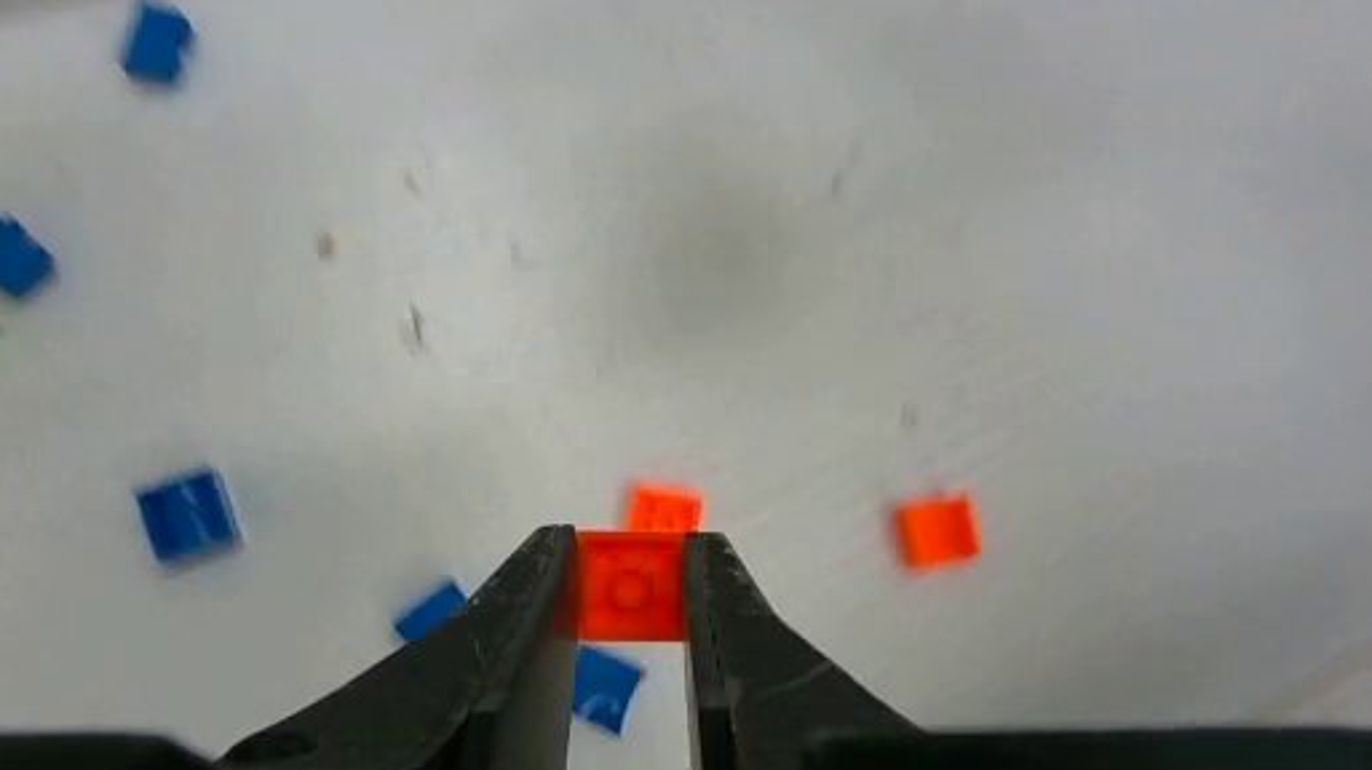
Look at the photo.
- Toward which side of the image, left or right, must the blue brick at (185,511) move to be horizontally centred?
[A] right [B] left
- [A] right
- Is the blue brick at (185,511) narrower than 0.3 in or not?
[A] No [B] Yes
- [A] No
